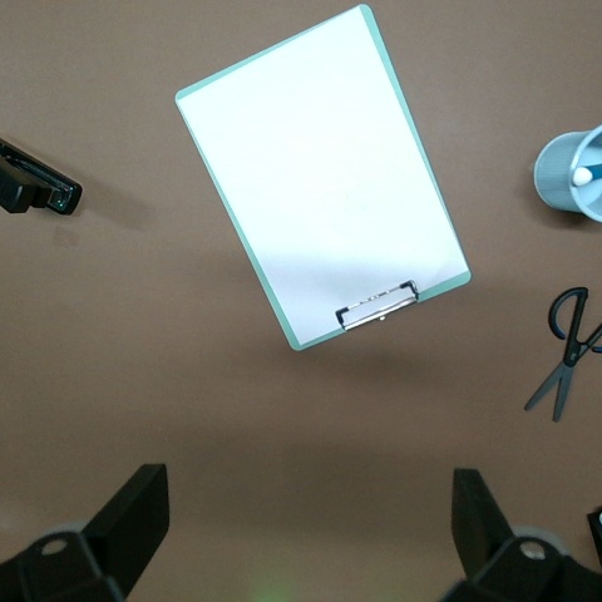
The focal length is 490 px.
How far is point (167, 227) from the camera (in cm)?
54.4
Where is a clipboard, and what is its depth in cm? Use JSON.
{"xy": [302, 131], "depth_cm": 51.5}
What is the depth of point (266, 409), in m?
0.591
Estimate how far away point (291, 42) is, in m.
0.496
